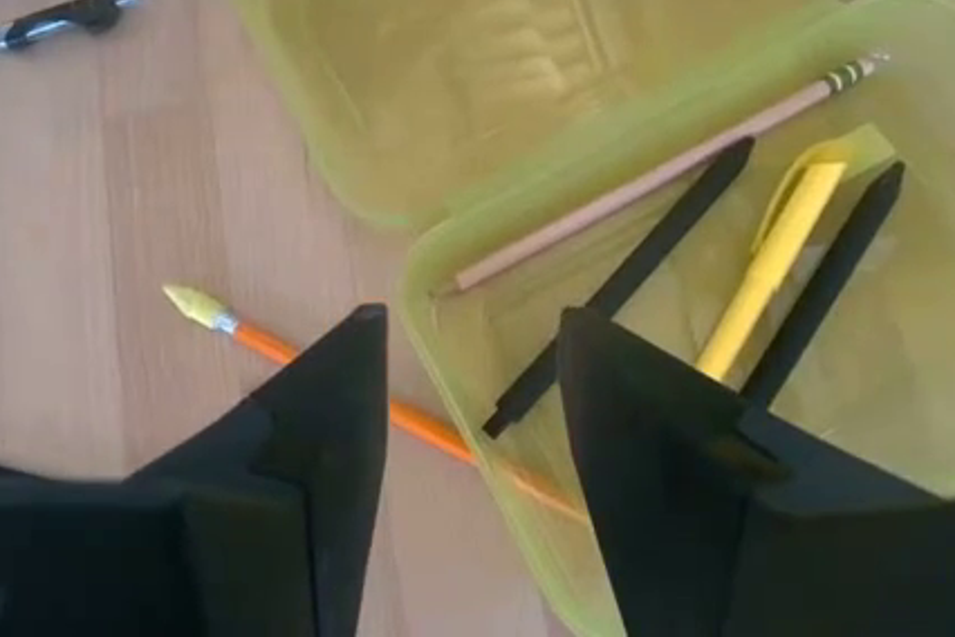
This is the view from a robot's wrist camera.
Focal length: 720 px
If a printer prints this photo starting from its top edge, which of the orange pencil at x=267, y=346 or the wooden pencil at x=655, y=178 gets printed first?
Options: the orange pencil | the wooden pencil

the wooden pencil

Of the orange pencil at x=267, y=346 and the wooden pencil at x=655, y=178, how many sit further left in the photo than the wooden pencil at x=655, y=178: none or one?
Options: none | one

one

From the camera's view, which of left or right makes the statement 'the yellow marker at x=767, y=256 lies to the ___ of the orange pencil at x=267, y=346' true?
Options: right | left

right

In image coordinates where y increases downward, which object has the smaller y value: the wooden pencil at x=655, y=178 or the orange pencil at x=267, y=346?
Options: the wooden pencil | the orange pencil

the wooden pencil

